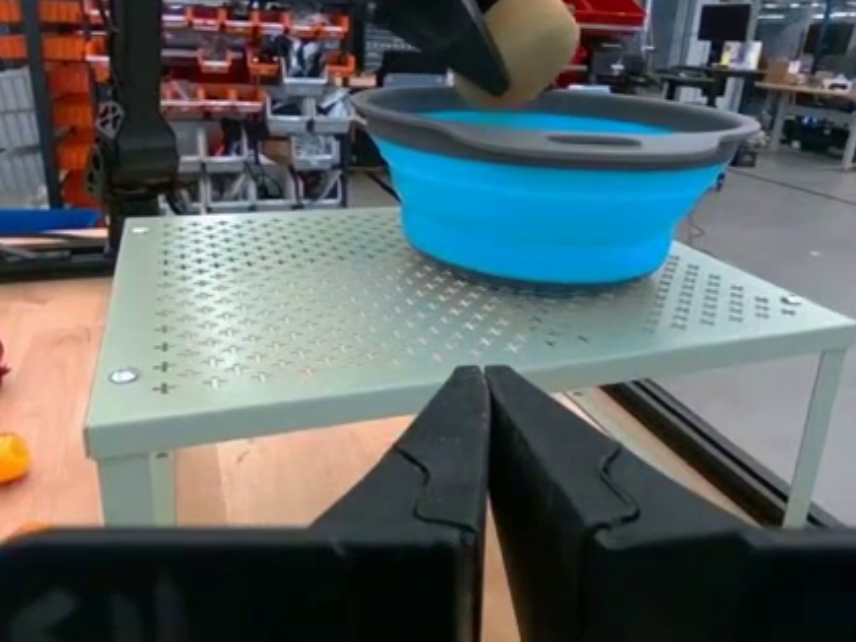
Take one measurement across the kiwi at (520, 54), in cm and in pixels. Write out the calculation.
True size ~ 4.7 cm
Endpoints: (486, 24), (551, 82)
Size in the image = sqrt((551 - 486)**2 + (82 - 24)**2) = 87 px
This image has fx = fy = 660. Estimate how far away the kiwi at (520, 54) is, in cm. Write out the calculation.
Depth = focal length * true size / size in the image = 660 * 4.7 / 87 = 35.7 cm
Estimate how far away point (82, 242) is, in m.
0.76
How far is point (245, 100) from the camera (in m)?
2.26
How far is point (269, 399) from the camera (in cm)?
21.8
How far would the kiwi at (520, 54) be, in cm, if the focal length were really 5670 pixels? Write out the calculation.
Depth = focal length * true size / size in the image = 5670 * 4.7 / 87 = 306.3 cm
